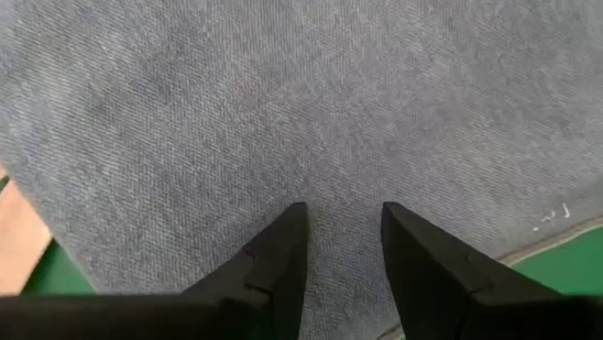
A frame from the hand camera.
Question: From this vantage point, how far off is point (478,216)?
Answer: Approx. 4.8 in.

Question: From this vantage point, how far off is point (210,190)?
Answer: Approx. 4.4 in.

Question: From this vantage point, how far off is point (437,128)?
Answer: Approx. 4.7 in.

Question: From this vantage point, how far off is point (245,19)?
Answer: Approx. 4.3 in.

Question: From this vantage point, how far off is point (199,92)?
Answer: Approx. 4.3 in.

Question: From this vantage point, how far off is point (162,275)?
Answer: Approx. 4.3 in.

